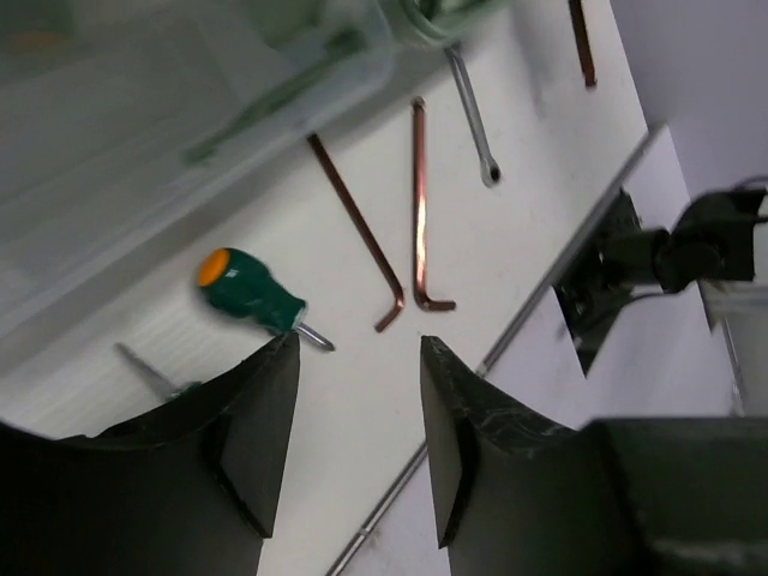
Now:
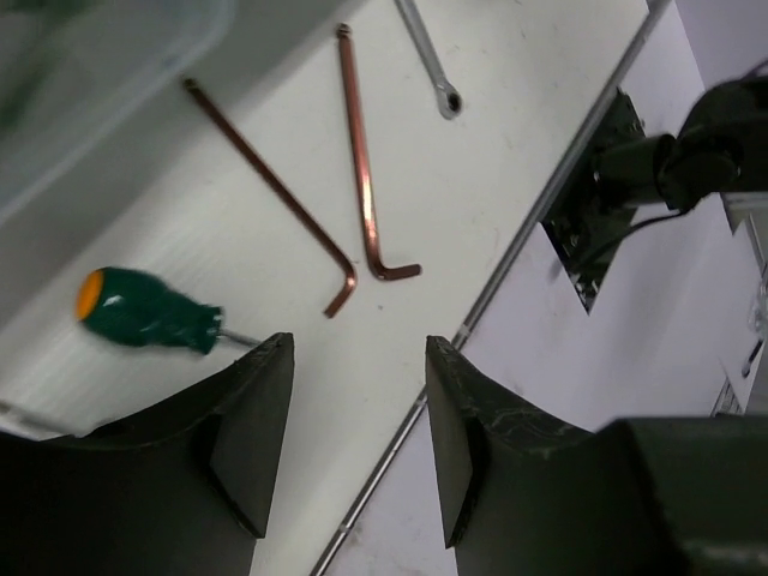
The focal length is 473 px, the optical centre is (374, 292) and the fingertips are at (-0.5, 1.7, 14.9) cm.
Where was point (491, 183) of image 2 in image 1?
[516, 245]
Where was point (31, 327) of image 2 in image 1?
[158, 285]
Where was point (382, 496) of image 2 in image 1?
[401, 505]
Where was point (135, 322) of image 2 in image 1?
[244, 295]
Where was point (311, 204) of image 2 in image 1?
[377, 233]
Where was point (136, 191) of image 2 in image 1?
[253, 195]
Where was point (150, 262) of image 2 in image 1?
[253, 254]
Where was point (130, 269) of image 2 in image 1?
[247, 253]
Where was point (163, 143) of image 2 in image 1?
[277, 163]
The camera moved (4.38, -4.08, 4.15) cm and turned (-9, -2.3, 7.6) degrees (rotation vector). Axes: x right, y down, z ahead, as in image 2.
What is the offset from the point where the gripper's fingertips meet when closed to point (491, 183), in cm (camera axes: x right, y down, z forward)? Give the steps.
Same point in image 1: (516, 245)
Lens distortion: small
With the camera's turn undone = (516, 245) rotated by (9, 2.3, -7.6) degrees = (529, 146)
Shift in x = 529 - 491 = 38 px
Pixels from centre = 529 - 374 = 155 px
Depth = (focal length × move right - pixels from centre × move ahead) / shift = (473 × 4.38 - 155 × 4.15) / 38 = (2071.74 - 643.25) / 38 = 1428.49 / 38 = 37.6 cm
Right of the camera = (x - centre x) × depth / focal length = (491 - 374) × 37.6 / 473 = 9.3 cm
Down from the camera = (y - centre y) × depth / focal length = (183 - 292) × 37.6 / 473 = -8.7 cm
Offset = (right, down, depth) - fingertips = (9.3, -8.7, 37.6) - (-0.5, 1.7, 14.9) = (9.8, -10.4, 22.7) cm
Is that point where the fingertips would close? no
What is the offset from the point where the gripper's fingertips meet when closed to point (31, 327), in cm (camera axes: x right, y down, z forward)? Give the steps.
Same point in image 1: (158, 285)
Lens distortion: small
With the camera's turn undone = (158, 285) rotated by (9, 2.3, -7.6) degrees = (175, 238)
Shift in x = 175 - 31 = 144 px
Pixels from centre = 175 - 374 = -199 px
Depth = (focal length × move right - pixels from centre × move ahead) / shift = (473 × 4.38 - (-199) × 4.15) / 144 = (2071.74 - (-825.85)) / 144 = 2897.59 / 144 = 20.1 cm
Right of the camera ≈ -14.8 cm
Down from the camera ≈ 1.5 cm
Offset = (right, down, depth) - fingertips = (-14.8, 1.5, 20.1) - (-0.5, 1.7, 14.9) = (-14.3, -0.2, 5.2) cm
Is that point where the fingertips would close? no
